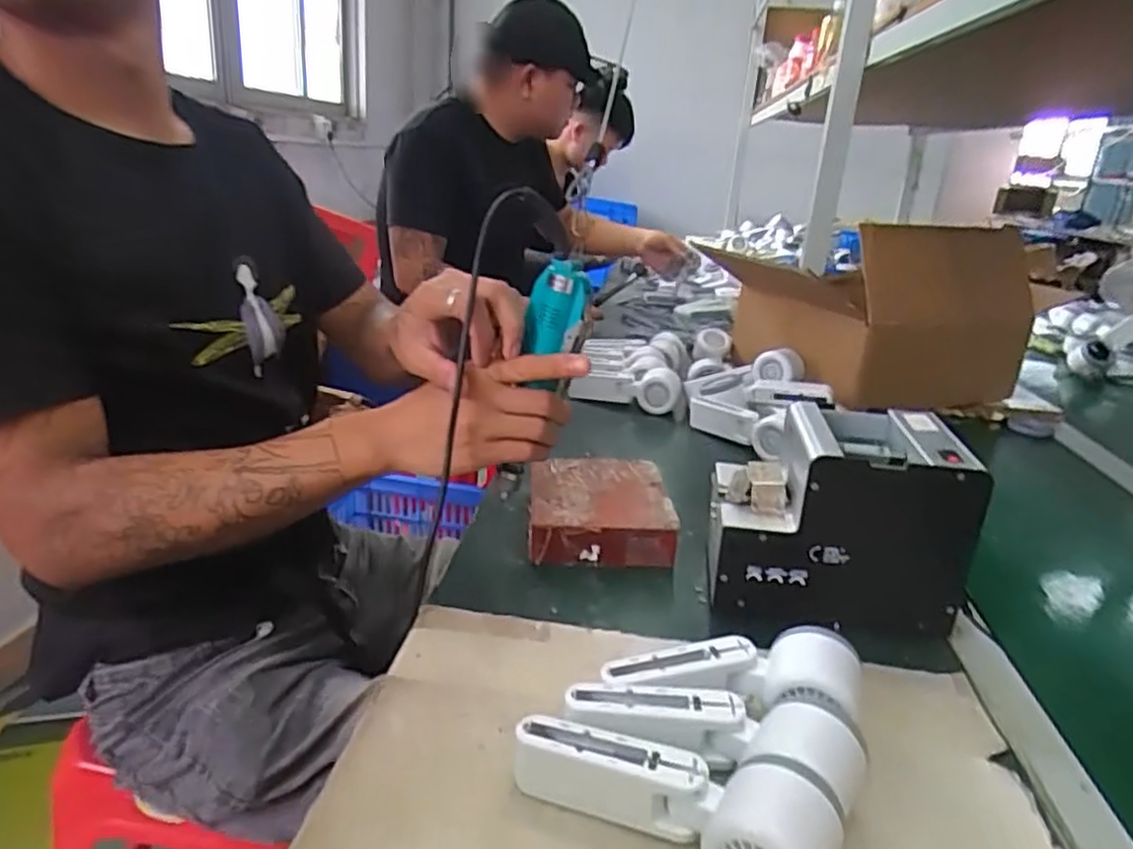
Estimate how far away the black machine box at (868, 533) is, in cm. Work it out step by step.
Endpoints: (709, 508), (988, 508)
True size ≈ 23.1 cm
Size in the image = 988 - 709 = 279 px
Focal length ≈ 720 px
Distance from the camera = focal length · true size / size in the image = 720 · 23.1 / 279 = 59.6 cm
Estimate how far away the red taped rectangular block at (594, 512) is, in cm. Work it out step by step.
Endpoints: (528, 516), (678, 517)
True size ≈ 14.4 cm
Size in the image = √((678 - 528)² + (517 - 516)²) = 150 px
Distance from the camera = focal length · true size / size in the image = 720 · 14.4 / 150 = 69.1 cm
